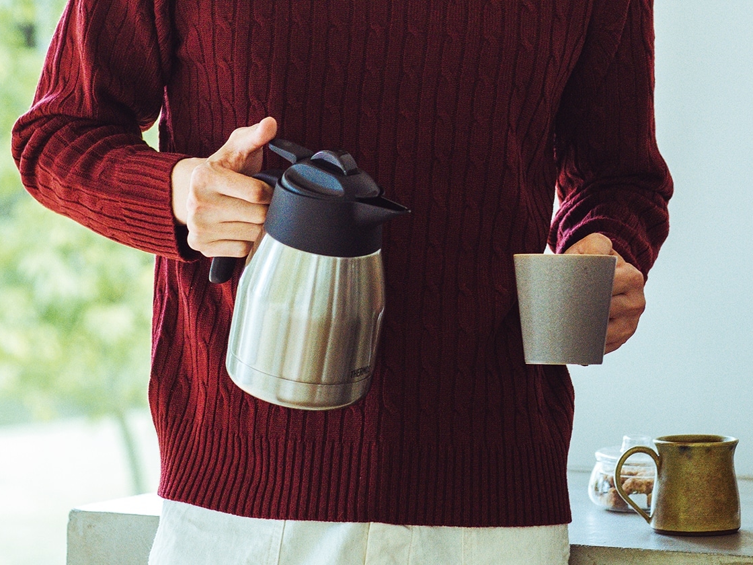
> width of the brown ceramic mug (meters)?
0.11 metres, roughly.
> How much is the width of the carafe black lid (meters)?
About 0.09 metres across.
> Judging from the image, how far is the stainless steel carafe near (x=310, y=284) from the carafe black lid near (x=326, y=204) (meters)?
About 0.07 metres, straight-line.
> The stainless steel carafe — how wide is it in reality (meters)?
Approximately 0.12 metres.
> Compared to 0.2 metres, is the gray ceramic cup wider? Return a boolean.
False
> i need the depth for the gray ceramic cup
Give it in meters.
Around 1.85 metres.
